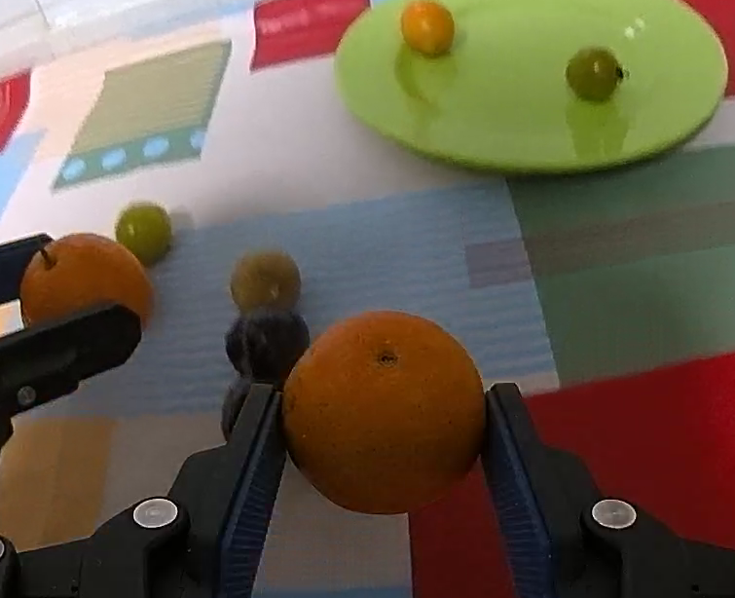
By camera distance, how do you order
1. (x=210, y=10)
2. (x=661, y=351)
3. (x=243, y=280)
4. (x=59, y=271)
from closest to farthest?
(x=59, y=271)
(x=661, y=351)
(x=243, y=280)
(x=210, y=10)

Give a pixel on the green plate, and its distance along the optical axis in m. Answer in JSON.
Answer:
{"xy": [667, 115], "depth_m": 0.242}

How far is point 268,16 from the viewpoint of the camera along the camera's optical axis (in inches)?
15.01

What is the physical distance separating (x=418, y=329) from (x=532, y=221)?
0.15 metres

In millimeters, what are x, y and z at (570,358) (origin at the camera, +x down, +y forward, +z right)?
(21, 198, 70)

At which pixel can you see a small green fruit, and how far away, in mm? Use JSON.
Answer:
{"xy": [591, 74], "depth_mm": 258}

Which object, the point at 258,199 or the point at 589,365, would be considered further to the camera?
the point at 258,199

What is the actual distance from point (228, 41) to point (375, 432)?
1.193ft

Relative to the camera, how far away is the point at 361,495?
0.10 metres

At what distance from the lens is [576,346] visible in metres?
0.20

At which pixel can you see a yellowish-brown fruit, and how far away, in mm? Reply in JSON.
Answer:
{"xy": [265, 280], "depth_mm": 218}

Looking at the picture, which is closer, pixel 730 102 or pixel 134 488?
pixel 134 488

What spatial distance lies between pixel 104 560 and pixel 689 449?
0.559ft

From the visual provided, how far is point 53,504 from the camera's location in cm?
19.8

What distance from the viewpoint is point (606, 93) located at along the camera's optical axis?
261 millimetres

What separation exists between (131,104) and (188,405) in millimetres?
242

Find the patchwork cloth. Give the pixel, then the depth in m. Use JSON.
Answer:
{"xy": [716, 397], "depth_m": 0.175}

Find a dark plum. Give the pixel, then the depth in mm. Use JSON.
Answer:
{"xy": [265, 339], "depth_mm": 198}

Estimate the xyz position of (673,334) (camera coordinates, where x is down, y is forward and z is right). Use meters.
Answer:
(0.015, 0.193, 0.108)

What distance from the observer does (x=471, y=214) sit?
0.810 feet

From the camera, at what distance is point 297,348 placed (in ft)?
0.67

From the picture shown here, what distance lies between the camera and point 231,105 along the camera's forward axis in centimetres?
33.6

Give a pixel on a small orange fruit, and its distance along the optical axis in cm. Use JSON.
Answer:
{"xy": [428, 27], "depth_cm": 30.4}
